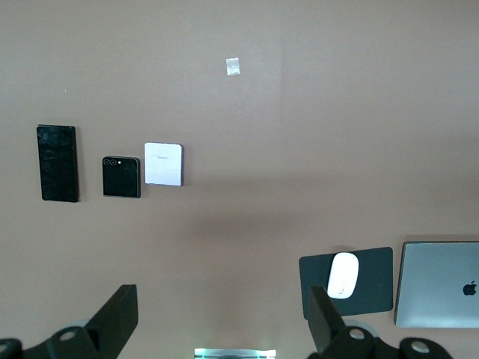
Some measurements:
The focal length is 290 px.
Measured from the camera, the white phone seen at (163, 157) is 23 in away.
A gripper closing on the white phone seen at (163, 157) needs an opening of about 3 in.
